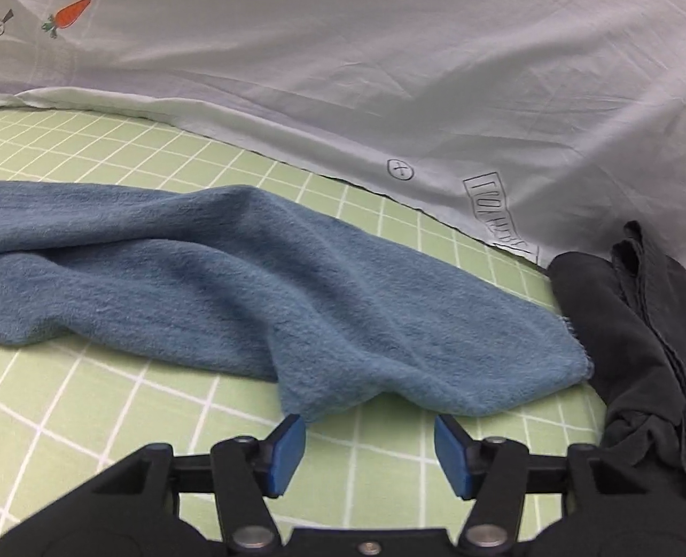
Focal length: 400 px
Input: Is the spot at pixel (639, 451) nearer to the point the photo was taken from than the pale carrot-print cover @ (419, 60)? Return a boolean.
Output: True
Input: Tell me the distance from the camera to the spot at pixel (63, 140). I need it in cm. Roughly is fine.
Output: Its depth is about 32 cm.
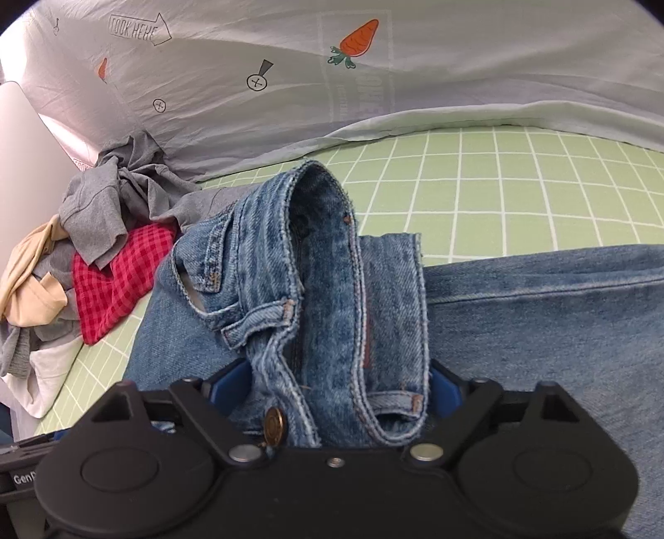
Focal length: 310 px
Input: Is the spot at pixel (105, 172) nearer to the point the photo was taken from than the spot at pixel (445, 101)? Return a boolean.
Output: False
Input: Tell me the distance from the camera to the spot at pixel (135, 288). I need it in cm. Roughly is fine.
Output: Its depth is about 31 cm.
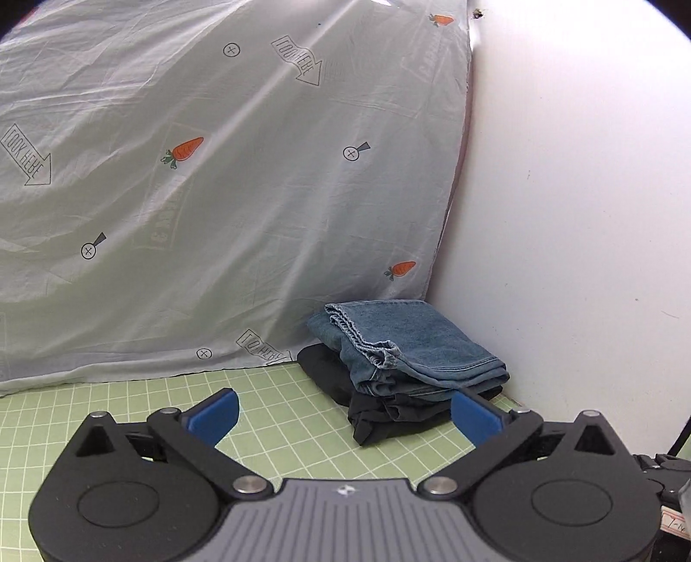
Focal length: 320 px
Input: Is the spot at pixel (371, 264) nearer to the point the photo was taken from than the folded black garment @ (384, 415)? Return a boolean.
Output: False
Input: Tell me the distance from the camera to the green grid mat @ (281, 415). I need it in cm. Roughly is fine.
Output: Its depth is about 48 cm.
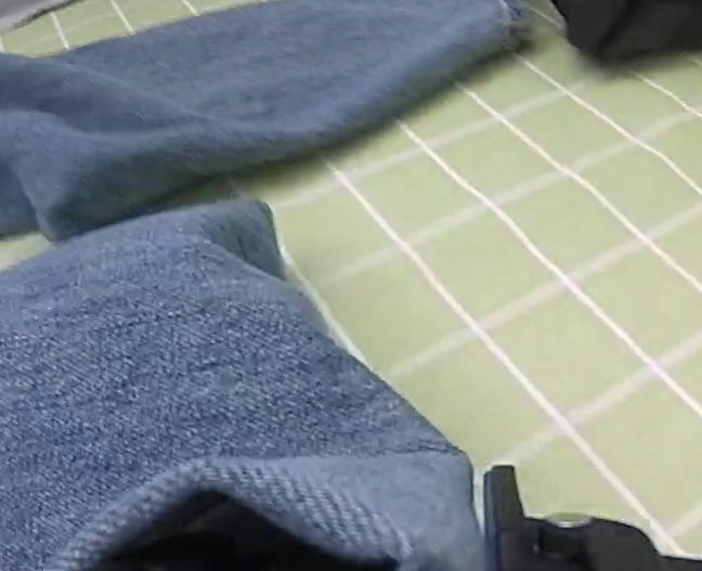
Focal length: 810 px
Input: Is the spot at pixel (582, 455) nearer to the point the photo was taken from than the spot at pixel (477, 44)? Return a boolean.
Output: True
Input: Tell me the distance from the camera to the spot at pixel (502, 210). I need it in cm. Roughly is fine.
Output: Its depth is about 30 cm.
